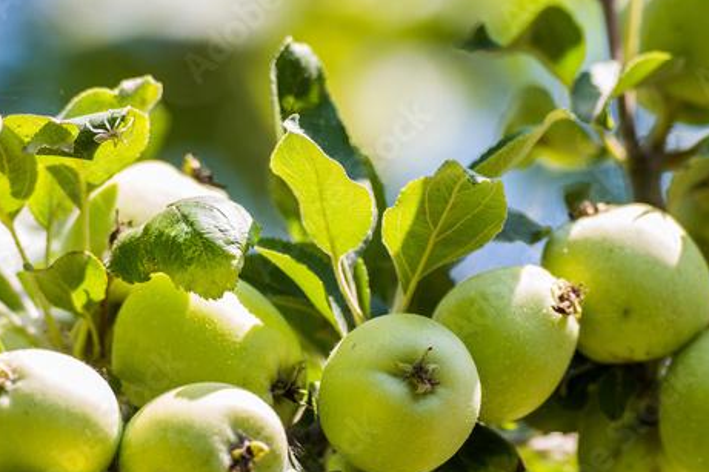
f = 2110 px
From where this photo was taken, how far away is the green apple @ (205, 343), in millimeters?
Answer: The depth is 496 millimeters.
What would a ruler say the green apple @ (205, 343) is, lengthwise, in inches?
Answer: Best guess, 1.8 inches.
